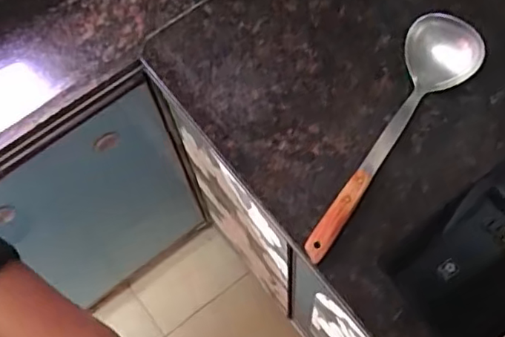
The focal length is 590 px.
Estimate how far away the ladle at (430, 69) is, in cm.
68.2
